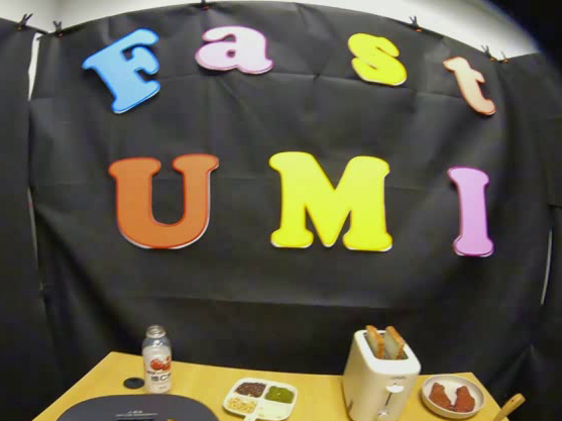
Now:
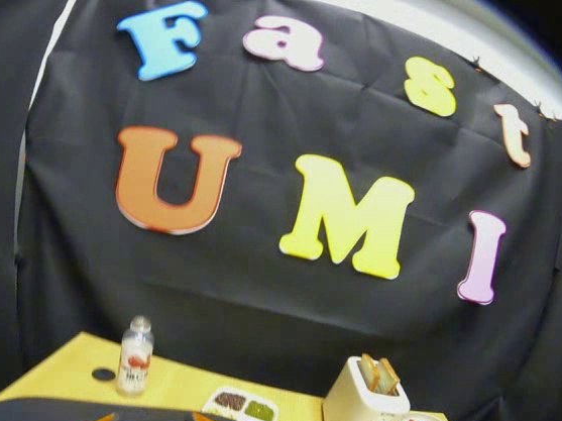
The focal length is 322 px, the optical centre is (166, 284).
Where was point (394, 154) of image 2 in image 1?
[359, 134]
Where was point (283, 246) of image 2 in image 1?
[275, 241]
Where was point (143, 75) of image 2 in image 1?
[117, 109]
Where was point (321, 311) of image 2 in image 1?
[325, 295]
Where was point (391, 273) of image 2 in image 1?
[384, 245]
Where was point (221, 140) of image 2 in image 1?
[198, 156]
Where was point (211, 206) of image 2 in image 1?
[202, 218]
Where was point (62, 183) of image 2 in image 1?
[68, 221]
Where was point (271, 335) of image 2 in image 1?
[284, 325]
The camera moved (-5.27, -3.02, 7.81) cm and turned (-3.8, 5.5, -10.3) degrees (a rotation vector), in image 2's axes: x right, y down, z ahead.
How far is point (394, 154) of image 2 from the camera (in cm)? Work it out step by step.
Match in image 1: (359, 134)
Lens distortion: too large to triangulate
Depth by eye ≈ 62.3 cm
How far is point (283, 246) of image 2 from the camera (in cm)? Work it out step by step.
Match in image 1: (275, 241)
Lens distortion: too large to triangulate
Depth by eye ≈ 76.1 cm
